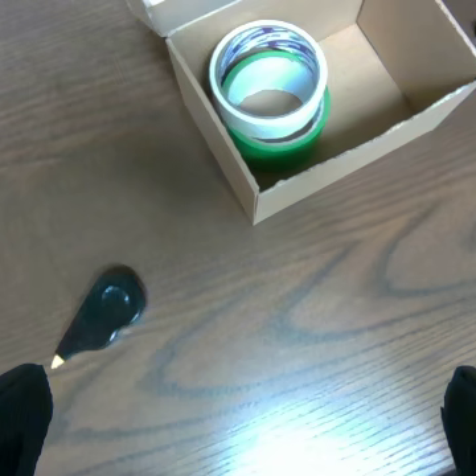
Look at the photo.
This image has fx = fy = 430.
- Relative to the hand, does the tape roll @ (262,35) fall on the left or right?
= right
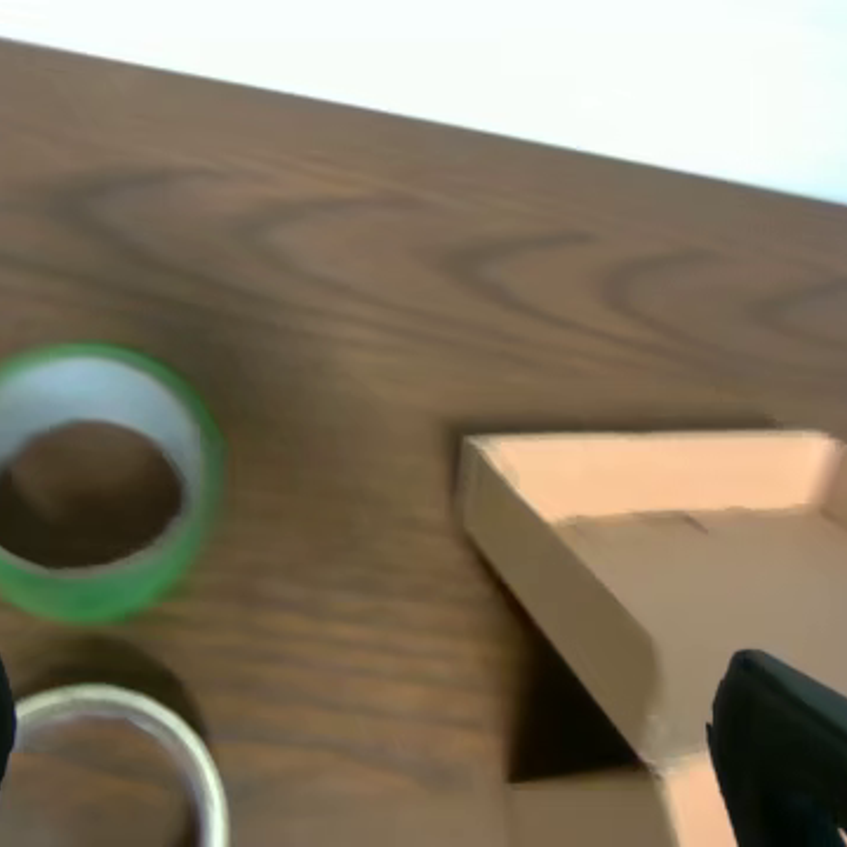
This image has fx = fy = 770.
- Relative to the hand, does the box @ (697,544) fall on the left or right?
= right
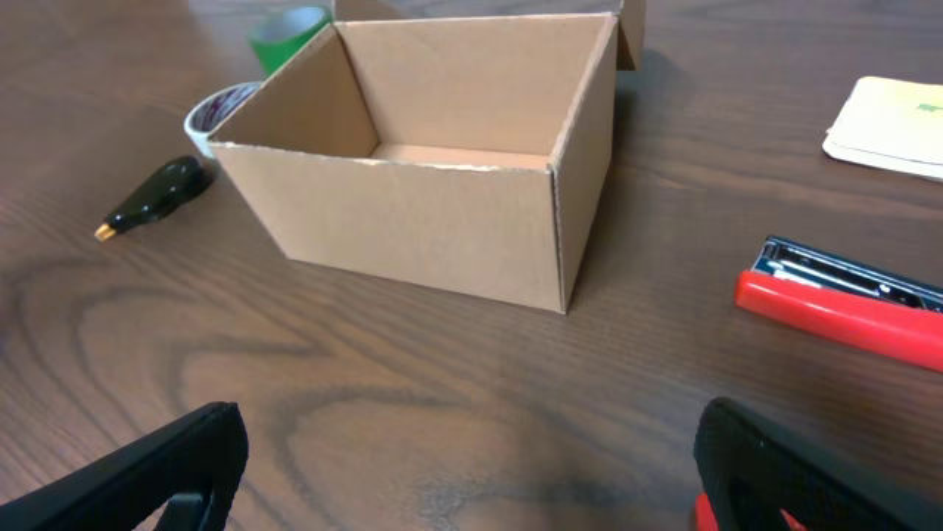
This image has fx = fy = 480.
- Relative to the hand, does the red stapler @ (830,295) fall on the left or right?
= right
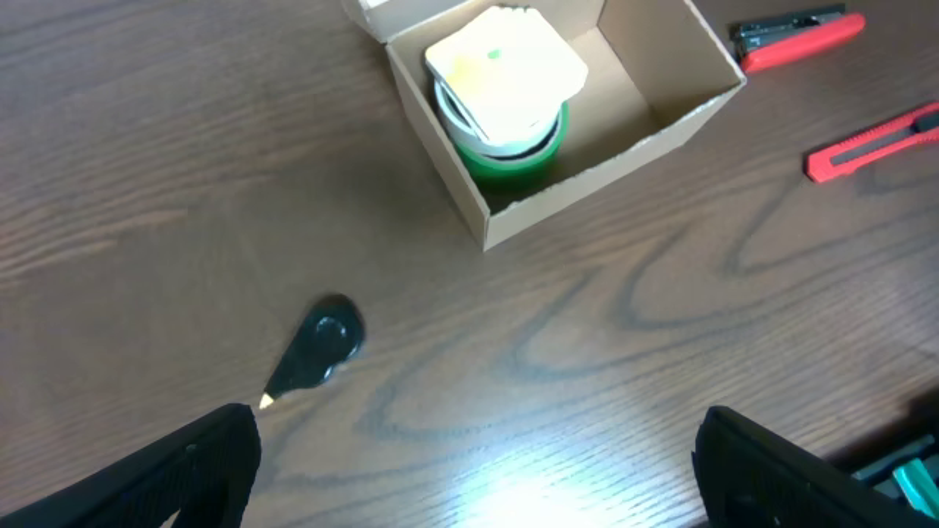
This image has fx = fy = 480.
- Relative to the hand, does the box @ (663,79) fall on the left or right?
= right
